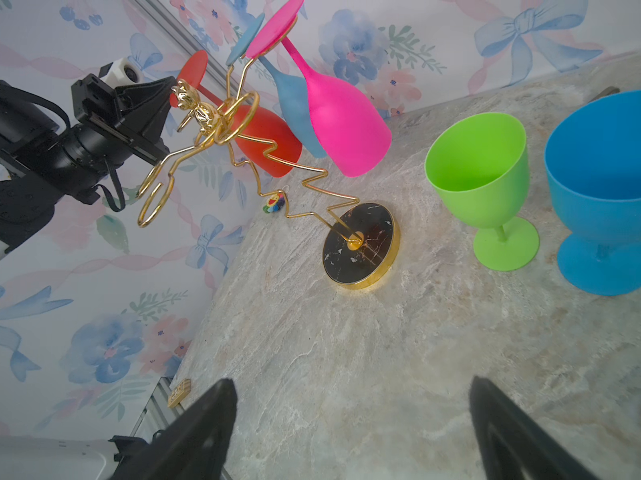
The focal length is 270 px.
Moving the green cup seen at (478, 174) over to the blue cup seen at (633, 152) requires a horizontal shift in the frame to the right.
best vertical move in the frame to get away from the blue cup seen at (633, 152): down
